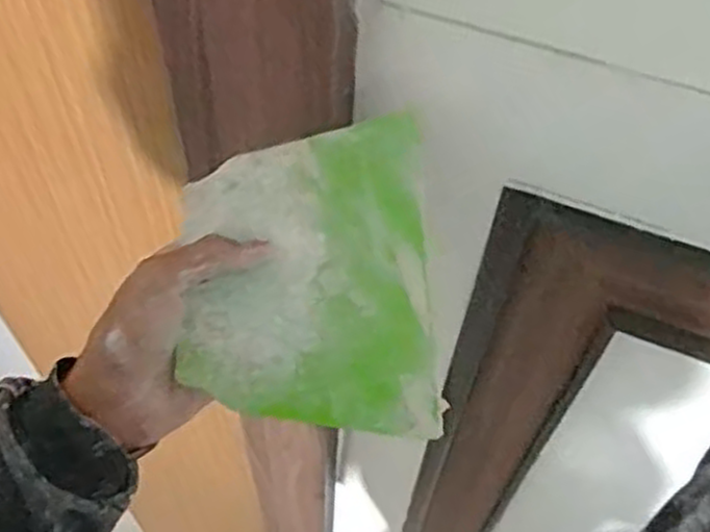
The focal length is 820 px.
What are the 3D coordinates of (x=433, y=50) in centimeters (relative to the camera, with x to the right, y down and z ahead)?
(4.3, -12.0, 47.1)

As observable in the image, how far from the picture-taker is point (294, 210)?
1.412ft

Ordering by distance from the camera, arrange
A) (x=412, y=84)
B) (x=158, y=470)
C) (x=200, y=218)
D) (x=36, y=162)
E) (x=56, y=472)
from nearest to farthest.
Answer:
(x=56, y=472) < (x=200, y=218) < (x=412, y=84) < (x=36, y=162) < (x=158, y=470)

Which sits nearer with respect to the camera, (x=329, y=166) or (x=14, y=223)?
(x=329, y=166)

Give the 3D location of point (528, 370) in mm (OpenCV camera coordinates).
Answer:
(143, 87, 700)

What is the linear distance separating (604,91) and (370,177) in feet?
0.463

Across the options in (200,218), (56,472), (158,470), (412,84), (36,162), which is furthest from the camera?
(158,470)

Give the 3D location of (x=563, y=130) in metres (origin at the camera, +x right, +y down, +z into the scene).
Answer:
(0.119, -0.077, 0.492)

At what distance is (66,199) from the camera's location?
2.864ft

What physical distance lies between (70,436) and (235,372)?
0.281ft

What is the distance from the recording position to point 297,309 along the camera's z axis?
411 mm

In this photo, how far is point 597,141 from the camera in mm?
492

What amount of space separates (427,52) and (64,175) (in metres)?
0.520

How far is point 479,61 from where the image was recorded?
1.549 ft

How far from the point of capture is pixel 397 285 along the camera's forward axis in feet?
1.368

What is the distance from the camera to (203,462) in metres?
2.005

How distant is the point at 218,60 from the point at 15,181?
454 mm

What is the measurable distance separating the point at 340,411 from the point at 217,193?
136mm

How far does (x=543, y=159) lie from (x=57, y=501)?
13.15 inches

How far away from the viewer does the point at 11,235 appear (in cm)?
91.5

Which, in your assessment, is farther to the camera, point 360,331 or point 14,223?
point 14,223

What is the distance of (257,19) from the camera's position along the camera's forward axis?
0.479m

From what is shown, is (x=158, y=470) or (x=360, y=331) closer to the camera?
(x=360, y=331)
